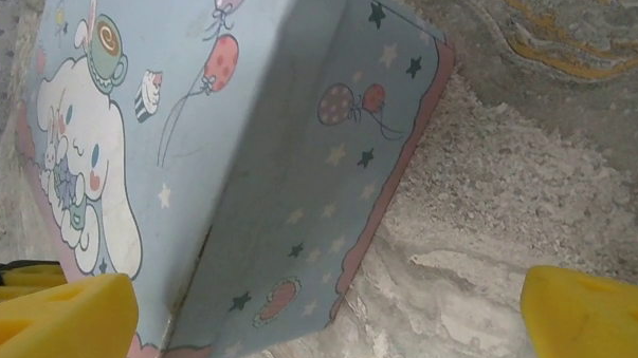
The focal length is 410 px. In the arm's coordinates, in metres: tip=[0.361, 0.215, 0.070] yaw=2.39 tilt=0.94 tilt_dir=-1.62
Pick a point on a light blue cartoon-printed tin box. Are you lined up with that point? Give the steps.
Light blue cartoon-printed tin box: at (232, 98)
Spot straight below the gripper: (438, 269)
Gap right in the image ≈ -0.005 m
Gap up in the image ≈ 0.040 m
Image right, in the arm's axes = (cos(yaw), sin(yaw)) = (cos(2.39), sin(2.39)) = (-0.731, 0.683)
Image up, in the arm's axes = (-sin(yaw), cos(yaw)) = (-0.683, -0.731)
Move = gap right × image right + gap up × image up = -0.005 × (-0.731, 0.683) + 0.040 × (-0.683, -0.731) = (-0.024, -0.033) m
New position = tip + move = (0.361, 0.215) + (-0.024, -0.033) = (0.337, 0.182) m
Distance to move = √((-0.024)² + (-0.033)²) = 0.041 m
Lined up (within 0.02 m)? 0.041 ≥ 0.02, so no
